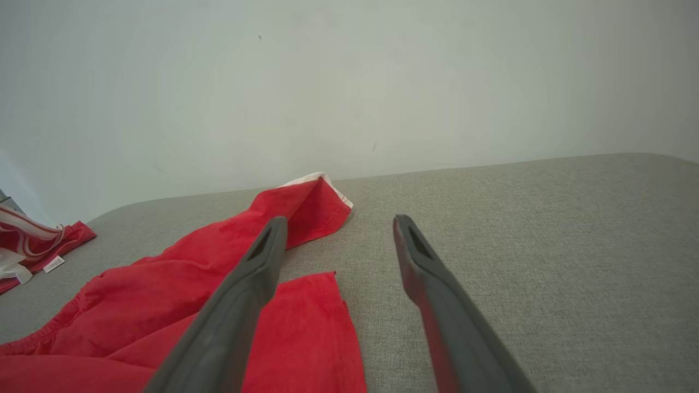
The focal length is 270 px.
Question: If you measured straight from the surface at (172,183) to the surface at (214,258) with a ruler, what would you get?
Answer: around 59.3 cm

Question: If you measured straight from the surface at (173,289) to the surface at (164,171) with a ruler, what would you get?
Answer: around 58.7 cm

Question: If you measured straight from the surface at (536,96) to the surface at (387,194) with a ruler, what would you get?
Answer: around 33.3 cm

Question: What distance separates the surface at (164,171) from the camera?
Answer: around 66.9 cm

Question: I need to know which is nearer the camera, the surface at (536,96) or the surface at (214,258).
Answer: the surface at (214,258)

Question: The surface at (387,194) and the surface at (548,286): which is further from the camera?
Answer: the surface at (387,194)

Question: Camera-to-surface at (172,183) range?
Answer: around 68.3 cm

